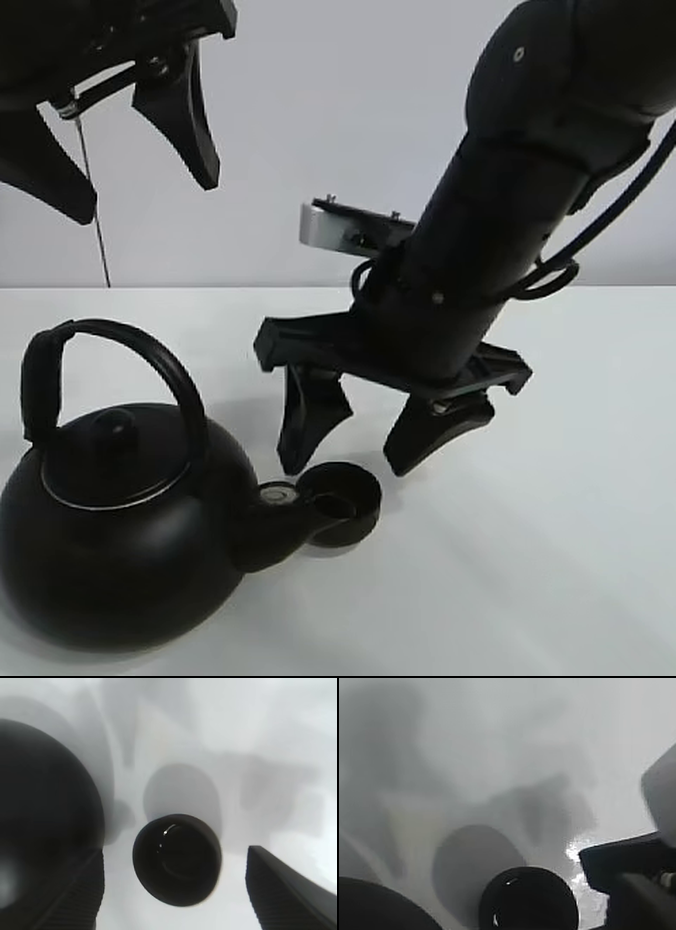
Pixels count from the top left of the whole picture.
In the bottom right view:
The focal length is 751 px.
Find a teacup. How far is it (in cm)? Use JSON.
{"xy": [529, 903], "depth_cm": 31.2}
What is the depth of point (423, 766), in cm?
33.3
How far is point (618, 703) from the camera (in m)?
0.37
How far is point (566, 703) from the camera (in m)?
0.36
